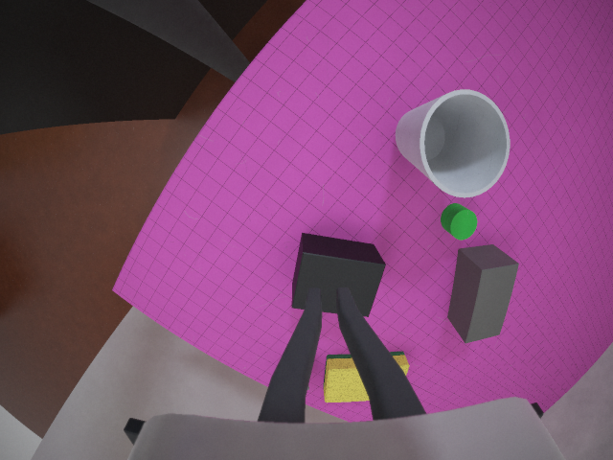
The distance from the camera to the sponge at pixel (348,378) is 11.9 in.
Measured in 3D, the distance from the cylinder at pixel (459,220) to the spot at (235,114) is 8.4 in.
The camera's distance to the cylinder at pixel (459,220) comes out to 9.7 in.
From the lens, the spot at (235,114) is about 9.1 in away.
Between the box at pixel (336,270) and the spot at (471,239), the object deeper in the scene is the spot at (471,239).
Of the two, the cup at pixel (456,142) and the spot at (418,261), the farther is the spot at (418,261).
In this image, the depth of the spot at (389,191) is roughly 10.2 in.
